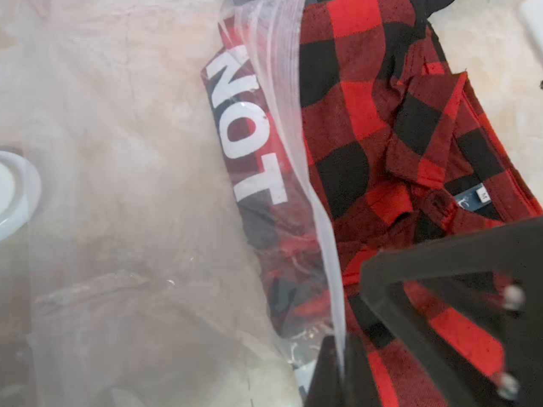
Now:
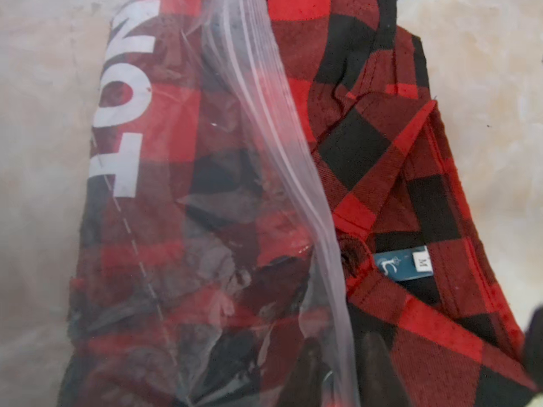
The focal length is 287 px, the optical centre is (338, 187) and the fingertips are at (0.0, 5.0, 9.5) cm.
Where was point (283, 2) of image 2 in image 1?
[342, 20]
